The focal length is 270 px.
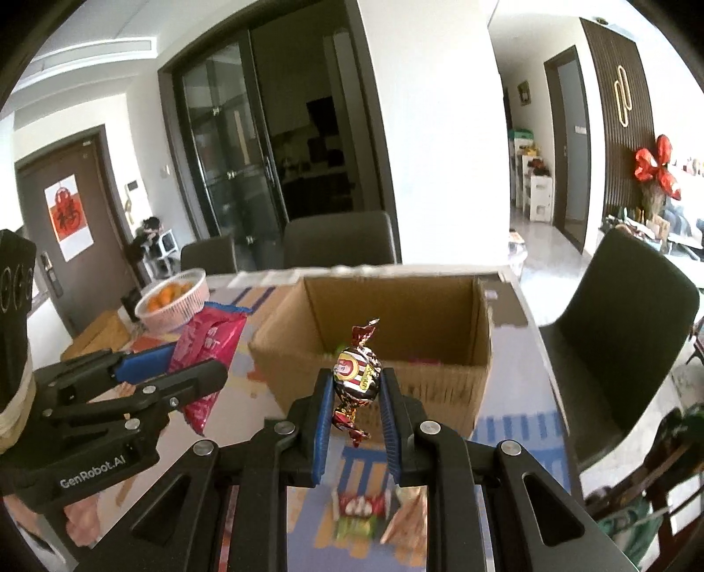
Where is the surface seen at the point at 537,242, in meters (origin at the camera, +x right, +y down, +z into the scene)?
(1.903, -0.638, 2.336)

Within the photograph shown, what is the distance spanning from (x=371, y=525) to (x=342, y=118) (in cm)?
175.0

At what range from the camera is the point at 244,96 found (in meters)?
1.233

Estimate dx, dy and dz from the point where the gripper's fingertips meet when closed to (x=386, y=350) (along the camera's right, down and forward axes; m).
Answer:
(0.043, 0.034, 0.267)

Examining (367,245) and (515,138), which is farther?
(515,138)

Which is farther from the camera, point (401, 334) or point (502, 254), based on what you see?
point (502, 254)

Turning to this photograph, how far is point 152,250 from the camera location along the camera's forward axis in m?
1.793

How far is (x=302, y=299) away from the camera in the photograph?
37.0 centimetres

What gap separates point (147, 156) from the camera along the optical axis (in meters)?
1.505

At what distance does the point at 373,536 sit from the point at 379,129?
4.653 ft

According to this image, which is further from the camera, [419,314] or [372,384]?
[419,314]

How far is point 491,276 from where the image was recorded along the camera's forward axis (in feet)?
1.868

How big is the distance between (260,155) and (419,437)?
181.5 centimetres

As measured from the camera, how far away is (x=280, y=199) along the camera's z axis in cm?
159.5

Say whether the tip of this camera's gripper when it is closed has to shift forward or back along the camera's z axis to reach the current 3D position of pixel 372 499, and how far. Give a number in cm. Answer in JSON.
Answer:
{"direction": "forward", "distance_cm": 9.6}

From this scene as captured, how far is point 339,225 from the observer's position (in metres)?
0.816

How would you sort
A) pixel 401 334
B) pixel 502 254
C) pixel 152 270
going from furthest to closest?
pixel 152 270, pixel 502 254, pixel 401 334

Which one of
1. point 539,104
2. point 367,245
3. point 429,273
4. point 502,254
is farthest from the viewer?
point 539,104

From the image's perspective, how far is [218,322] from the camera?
141mm

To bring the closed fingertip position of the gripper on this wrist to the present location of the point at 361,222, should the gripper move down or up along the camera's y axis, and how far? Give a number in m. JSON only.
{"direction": "up", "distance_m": 0.279}

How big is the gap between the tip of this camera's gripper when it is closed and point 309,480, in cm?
6.9

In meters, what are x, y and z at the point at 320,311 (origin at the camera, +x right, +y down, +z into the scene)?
(-0.052, 0.012, 0.394)

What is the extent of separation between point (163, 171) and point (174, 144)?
262 mm

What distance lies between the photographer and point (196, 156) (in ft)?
5.026

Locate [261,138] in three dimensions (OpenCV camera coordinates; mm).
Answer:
(-582, -1015, 1376)

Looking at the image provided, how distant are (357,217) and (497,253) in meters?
0.919

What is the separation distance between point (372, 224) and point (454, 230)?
2.362ft
